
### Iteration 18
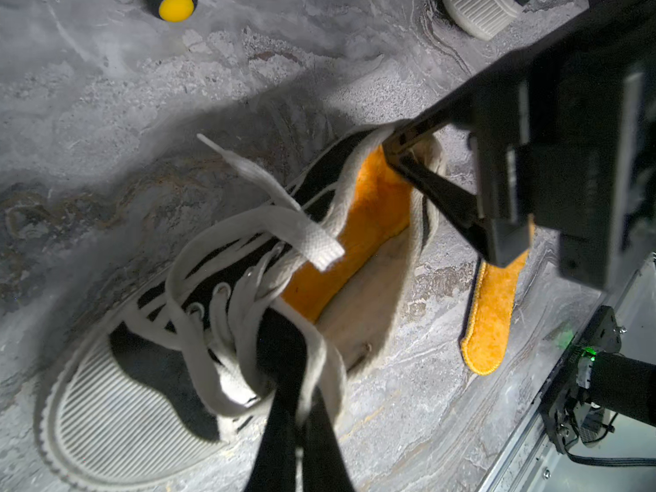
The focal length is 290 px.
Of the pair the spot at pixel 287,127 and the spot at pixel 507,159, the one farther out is the spot at pixel 287,127.
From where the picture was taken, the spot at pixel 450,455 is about 29.0 cm away.
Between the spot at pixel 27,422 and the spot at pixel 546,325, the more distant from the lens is the spot at pixel 546,325.
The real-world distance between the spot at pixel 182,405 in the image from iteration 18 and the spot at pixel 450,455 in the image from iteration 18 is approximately 26.0 cm.

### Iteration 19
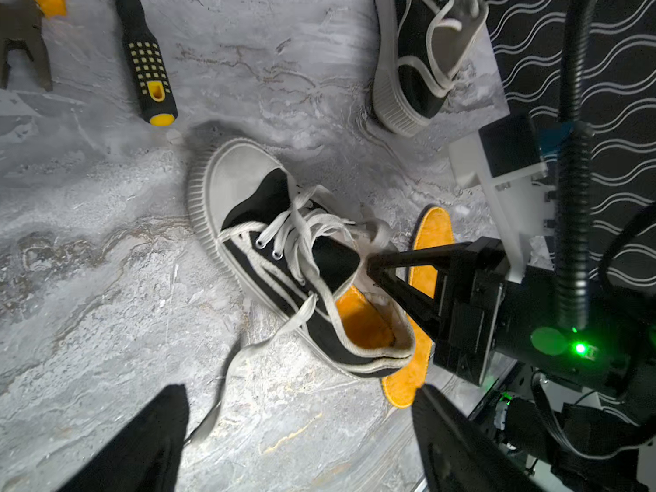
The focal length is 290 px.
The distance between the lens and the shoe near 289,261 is 22.9 cm.
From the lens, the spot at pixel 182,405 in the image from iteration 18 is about 14.3 cm away.
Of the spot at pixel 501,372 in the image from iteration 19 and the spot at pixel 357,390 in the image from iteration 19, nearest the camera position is the spot at pixel 357,390 in the image from iteration 19.

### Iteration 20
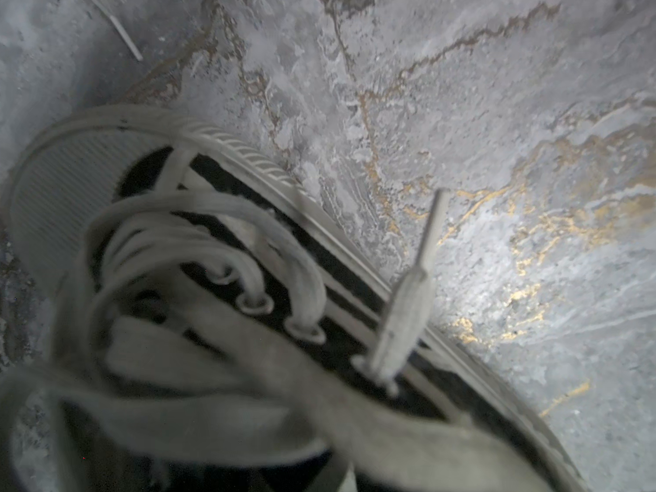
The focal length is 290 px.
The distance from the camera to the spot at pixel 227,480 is 7.3 cm.
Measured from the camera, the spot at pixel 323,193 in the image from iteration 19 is 26.3 cm away.

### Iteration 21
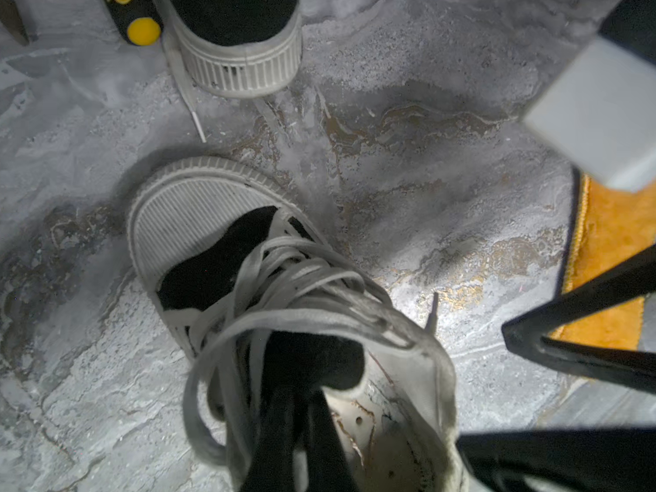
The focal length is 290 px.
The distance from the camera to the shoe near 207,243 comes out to 16.9 cm.
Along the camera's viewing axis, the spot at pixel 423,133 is 20.8 cm out.
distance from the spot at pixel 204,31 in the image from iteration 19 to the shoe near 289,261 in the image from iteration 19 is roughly 20.5 cm
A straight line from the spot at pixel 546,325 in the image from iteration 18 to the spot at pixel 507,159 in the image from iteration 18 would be 33.8 cm long.
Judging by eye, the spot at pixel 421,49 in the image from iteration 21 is 20.7 cm from the camera.
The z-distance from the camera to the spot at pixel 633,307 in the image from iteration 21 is 22.5 cm.
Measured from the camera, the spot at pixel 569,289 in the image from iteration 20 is 12.3 cm away.
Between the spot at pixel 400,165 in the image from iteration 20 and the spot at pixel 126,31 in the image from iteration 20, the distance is 13.3 cm.
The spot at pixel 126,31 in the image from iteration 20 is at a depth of 12.1 cm.
